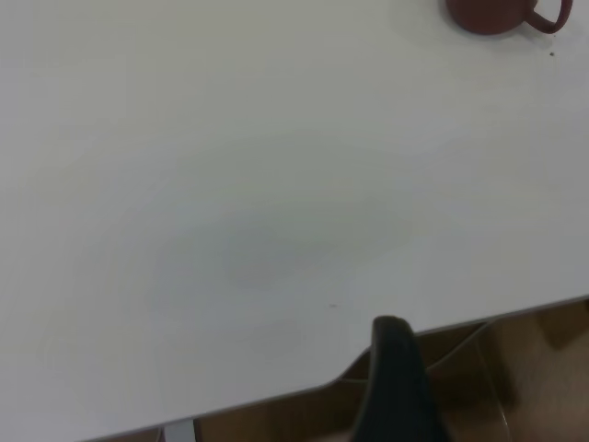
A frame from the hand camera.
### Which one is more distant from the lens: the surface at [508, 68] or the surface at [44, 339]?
surface at [508, 68]

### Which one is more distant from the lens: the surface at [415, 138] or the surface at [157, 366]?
surface at [415, 138]

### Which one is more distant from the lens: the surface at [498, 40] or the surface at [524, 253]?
surface at [498, 40]

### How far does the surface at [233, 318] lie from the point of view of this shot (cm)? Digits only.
47.2

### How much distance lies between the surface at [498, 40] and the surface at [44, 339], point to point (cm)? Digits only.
51.4

